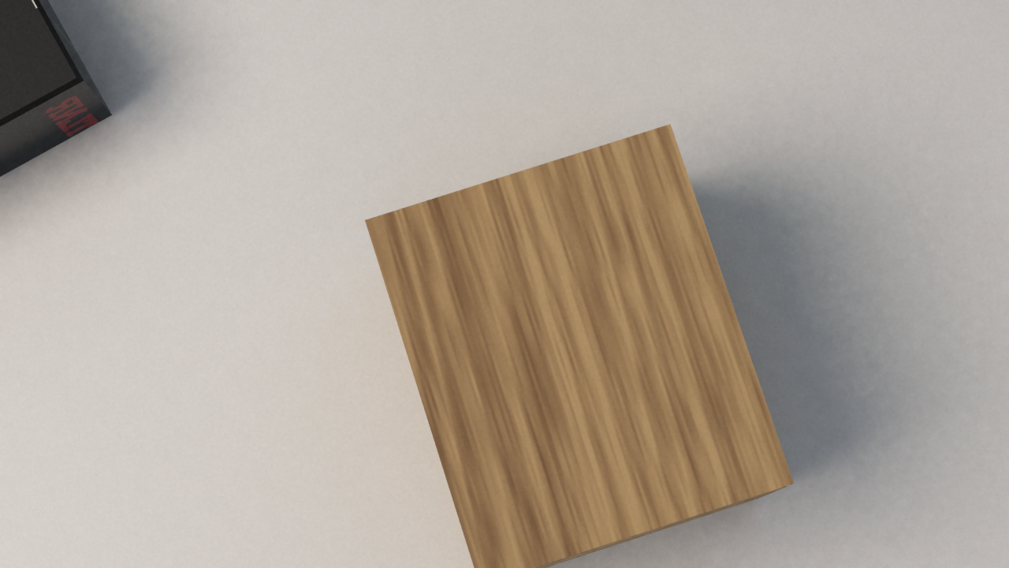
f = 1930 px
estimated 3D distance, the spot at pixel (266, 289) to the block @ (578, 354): 0.073 metres
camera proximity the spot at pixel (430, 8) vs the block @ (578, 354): the block @ (578, 354)
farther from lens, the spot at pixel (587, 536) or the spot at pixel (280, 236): the spot at pixel (280, 236)
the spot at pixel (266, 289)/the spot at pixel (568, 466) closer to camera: the spot at pixel (568, 466)
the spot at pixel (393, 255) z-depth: 0.304 metres
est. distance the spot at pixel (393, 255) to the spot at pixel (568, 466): 0.043 metres
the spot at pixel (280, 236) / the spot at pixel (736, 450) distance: 0.099 metres
